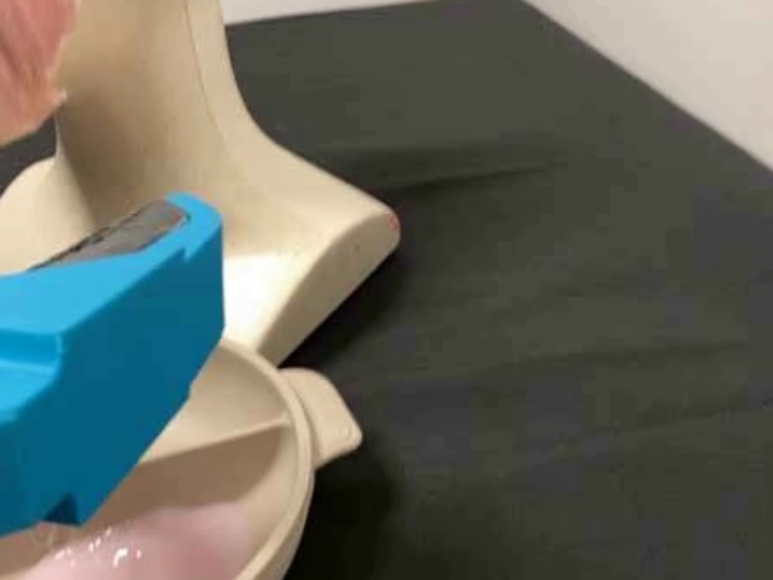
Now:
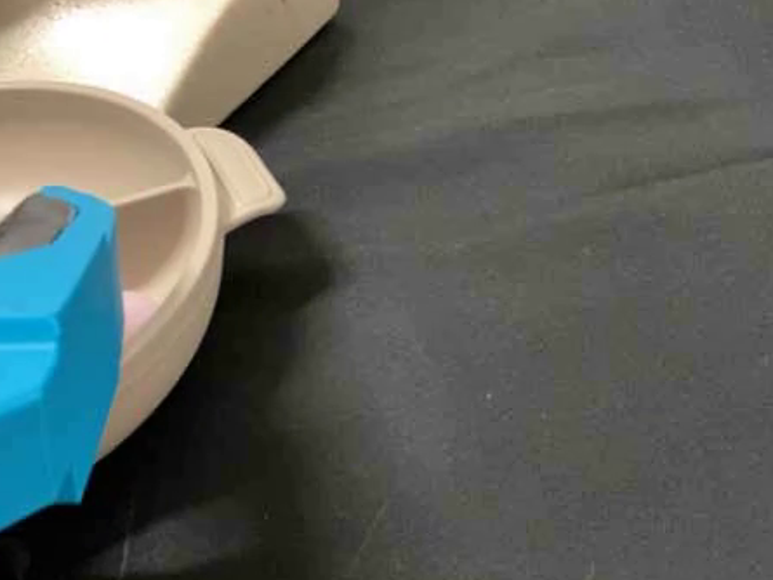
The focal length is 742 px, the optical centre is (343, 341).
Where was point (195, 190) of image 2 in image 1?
[290, 427]
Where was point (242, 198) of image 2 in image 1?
[328, 437]
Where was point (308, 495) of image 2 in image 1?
out of view
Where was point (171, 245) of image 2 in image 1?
[265, 470]
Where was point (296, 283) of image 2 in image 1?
[365, 500]
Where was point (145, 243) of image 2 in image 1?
[244, 469]
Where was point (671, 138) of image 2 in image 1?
[686, 378]
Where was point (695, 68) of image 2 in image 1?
[706, 312]
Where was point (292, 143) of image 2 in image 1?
[359, 365]
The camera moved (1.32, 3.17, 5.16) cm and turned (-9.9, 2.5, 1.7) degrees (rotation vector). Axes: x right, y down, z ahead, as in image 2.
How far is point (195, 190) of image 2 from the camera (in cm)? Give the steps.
In image 1: (290, 427)
Lens distortion: small
Corrected for the turn = (290, 427) rotated by (9.9, -2.5, -1.7) degrees = (258, 300)
Parallax in y = 300 − 190 = 110 px
Pixels from centre = 300 − 341 = -41 px
Depth = (focal length × move down − pixels from centre × move ahead) / parallax = (742 × 3.17 − (-41) × 5.16) / 110 = (2352.14 − (-211.56)) / 110 = 2563.7 / 110 = 23.3 cm
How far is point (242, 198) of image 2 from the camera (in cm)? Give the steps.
In image 1: (328, 437)
Lens distortion: small
Corrected for the turn = (328, 437) rotated by (9.9, -2.5, -1.7) degrees = (297, 309)
Parallax in y = 309 − 198 = 111 px
Pixels from centre = 309 − 341 = -32 px
Depth = (focal length × move down − pixels from centre × move ahead) / parallax = (742 × 3.17 − (-32) × 5.16) / 111 = (2352.14 − (-165.12)) / 111 = 2517.26 / 111 = 22.7 cm
